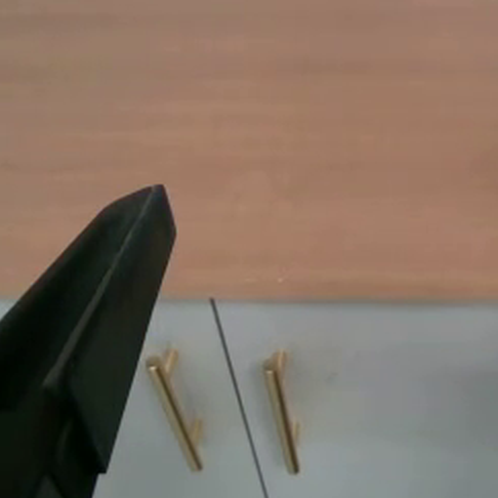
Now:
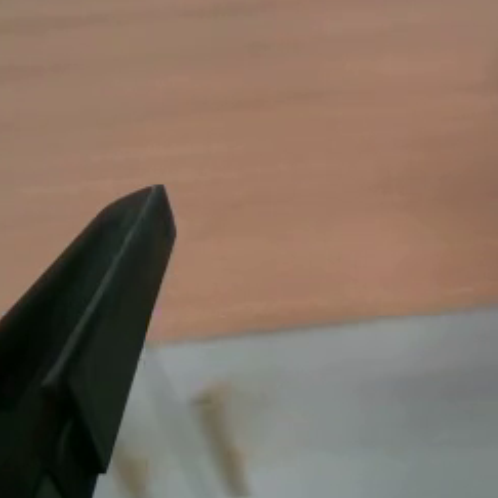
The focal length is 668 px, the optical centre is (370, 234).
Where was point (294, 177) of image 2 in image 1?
[381, 146]
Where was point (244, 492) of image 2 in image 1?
[297, 468]
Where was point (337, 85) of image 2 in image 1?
[435, 57]
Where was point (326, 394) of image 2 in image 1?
[392, 377]
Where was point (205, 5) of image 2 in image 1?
out of view
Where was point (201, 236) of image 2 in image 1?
[280, 197]
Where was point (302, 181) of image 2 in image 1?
[390, 151]
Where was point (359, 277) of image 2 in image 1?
[441, 256]
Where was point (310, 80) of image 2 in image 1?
[408, 51]
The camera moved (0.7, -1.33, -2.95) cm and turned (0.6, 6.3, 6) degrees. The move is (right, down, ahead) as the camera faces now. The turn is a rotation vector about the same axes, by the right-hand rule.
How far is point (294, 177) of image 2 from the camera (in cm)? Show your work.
Match in image 1: (381, 146)
Lens distortion: small
Corrected for the turn = (381, 146) rotated by (-0.6, -6.3, -6) degrees = (299, 156)
Disparity in y = 156 − 177 = -21 px
Pixels from centre = 156 − 234 = -78 px
Depth = (focal length × move down − pixels from centre × move ahead) ÷ disparity = (668 × (-1.33) − (-78) × (-2.95)) ÷ (-21) = (-888.44 − 230.1) ÷ (-21) = -1118.54 ÷ (-21) = 53.3 cm
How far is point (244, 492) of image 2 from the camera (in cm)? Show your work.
Match in image 1: (297, 468)
Lens distortion: small
Corrected for the turn = (297, 468) rotated by (-0.6, -6.3, -6) degrees = (247, 490)
Disparity in x = 247 − 244 = 3 px, too small to triangulate
Estimated depth ≈ 62.5 cm
